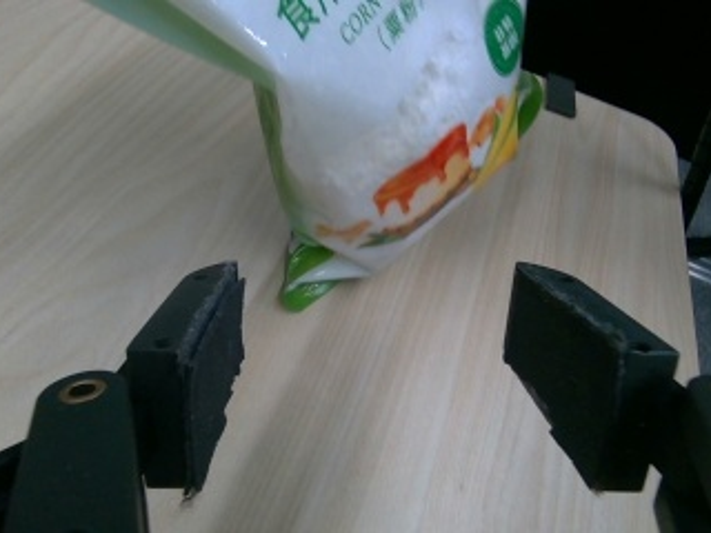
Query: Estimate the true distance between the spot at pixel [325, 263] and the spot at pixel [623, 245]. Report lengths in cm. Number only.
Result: 17
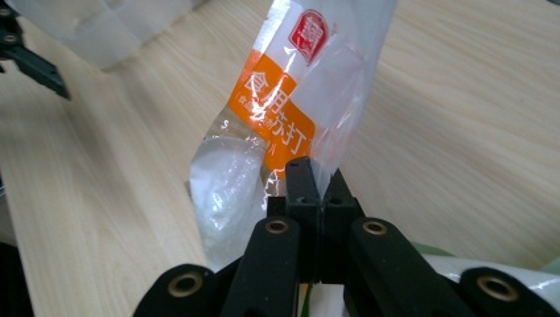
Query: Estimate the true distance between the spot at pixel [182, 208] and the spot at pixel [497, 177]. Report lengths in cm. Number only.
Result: 23
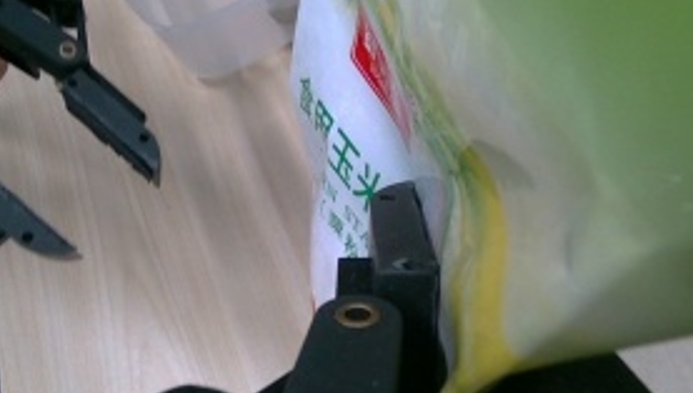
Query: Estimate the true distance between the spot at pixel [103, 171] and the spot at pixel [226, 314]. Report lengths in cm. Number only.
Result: 12
